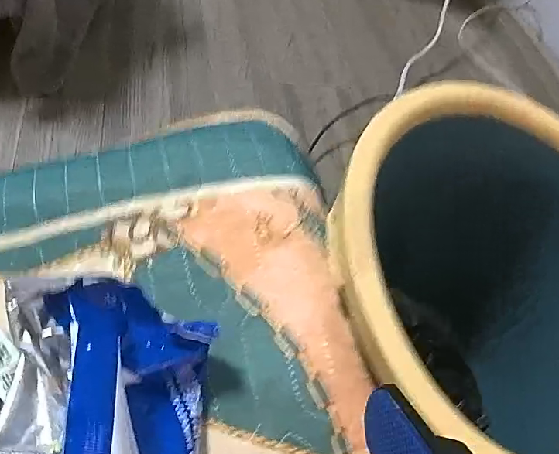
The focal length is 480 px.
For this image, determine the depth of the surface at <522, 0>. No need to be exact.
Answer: 74 cm
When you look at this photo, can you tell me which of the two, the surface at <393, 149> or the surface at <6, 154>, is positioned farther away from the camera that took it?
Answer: the surface at <6, 154>
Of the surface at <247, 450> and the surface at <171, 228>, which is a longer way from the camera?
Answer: the surface at <171, 228>
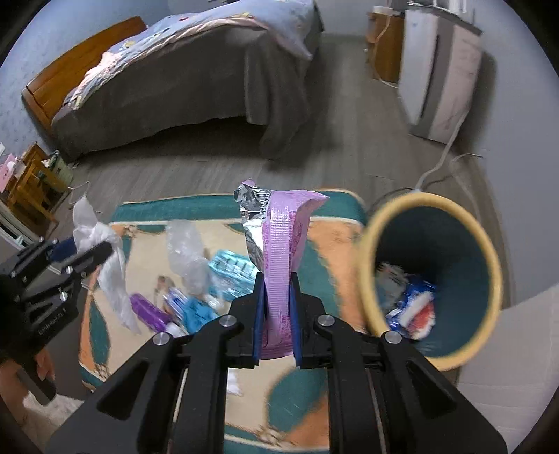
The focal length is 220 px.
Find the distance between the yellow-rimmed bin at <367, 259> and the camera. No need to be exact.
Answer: 24 cm
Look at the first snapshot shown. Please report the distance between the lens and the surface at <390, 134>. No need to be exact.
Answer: 26 cm
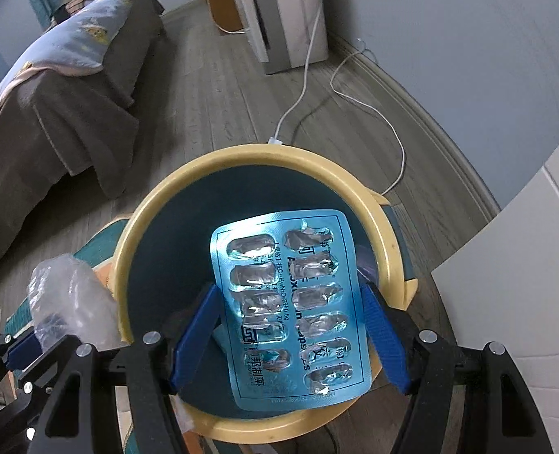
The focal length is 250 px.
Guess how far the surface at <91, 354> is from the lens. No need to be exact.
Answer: 6 cm
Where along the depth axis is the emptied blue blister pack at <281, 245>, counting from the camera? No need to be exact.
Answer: 11 cm
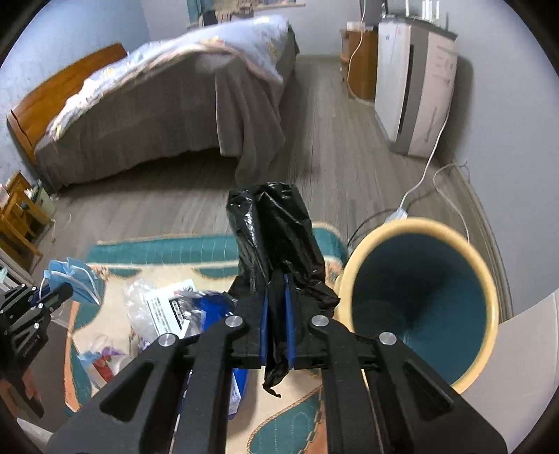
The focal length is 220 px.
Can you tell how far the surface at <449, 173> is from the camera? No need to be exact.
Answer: 65 cm
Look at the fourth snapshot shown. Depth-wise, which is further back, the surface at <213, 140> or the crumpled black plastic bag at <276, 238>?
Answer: the surface at <213, 140>
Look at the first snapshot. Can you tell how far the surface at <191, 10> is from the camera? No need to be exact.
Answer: 74 cm
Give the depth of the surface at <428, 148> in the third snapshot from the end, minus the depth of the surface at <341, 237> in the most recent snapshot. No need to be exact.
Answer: 11 cm
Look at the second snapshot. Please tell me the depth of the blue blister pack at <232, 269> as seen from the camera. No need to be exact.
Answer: 29 cm
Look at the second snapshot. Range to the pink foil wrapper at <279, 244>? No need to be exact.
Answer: 11 cm
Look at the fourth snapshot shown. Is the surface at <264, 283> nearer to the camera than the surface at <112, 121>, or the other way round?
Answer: the surface at <264, 283>
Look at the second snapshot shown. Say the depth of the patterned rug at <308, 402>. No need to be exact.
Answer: 19 cm
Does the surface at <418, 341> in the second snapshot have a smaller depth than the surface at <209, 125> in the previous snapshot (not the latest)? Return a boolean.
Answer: true
